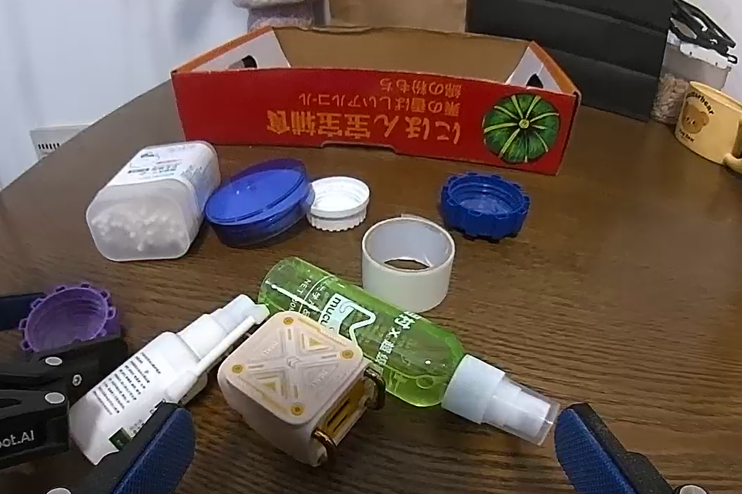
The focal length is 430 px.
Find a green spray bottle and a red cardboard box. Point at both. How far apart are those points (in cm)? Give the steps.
Green spray bottle: pixel (423, 362), depth ~ 14.9 cm
Red cardboard box: pixel (474, 98), depth ~ 28.3 cm
Offset across the image ~ 16.6 cm
Depth offset = 28.3 - 14.9 = 13.4 cm
Total distance = sqrt(offset across the image**2 + depth offset**2) = sqrt(16.6**2 + 13.4**2) = 21.3 cm
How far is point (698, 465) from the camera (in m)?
0.14
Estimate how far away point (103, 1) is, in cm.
62.1
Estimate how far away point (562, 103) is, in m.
0.27
